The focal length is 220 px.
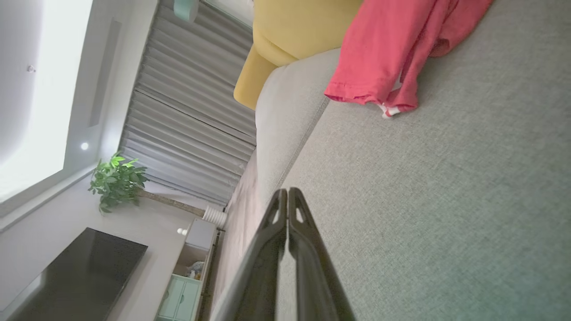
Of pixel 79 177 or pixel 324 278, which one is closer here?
pixel 324 278

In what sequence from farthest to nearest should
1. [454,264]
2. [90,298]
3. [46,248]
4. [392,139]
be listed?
[46,248], [90,298], [392,139], [454,264]

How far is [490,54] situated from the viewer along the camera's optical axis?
0.480 feet

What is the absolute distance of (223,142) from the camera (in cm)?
368.9

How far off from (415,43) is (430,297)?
192mm

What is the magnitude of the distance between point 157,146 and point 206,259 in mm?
2111

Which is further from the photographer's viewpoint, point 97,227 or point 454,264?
point 97,227

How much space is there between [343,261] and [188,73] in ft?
12.257

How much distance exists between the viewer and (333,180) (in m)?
0.258

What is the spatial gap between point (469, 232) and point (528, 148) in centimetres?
5.4

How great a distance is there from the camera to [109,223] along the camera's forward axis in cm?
271.6

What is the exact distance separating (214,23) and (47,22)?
5.935ft

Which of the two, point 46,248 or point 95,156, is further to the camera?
point 95,156

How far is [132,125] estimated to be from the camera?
11.159ft

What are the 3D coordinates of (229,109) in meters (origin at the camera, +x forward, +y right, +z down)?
(3.494, -0.901, -1.095)

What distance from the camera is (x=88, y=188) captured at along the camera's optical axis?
300.4cm

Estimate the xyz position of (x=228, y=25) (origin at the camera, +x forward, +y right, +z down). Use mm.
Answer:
(3033, -805, -2144)

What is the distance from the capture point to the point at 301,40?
909 mm

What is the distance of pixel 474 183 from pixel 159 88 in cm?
393.6

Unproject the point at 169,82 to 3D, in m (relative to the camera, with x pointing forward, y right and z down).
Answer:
(3.228, -1.735, -1.419)

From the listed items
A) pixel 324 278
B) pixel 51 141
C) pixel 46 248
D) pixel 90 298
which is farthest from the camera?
pixel 51 141

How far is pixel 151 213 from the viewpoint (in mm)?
3187

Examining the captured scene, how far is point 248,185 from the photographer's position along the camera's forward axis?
9.786 ft
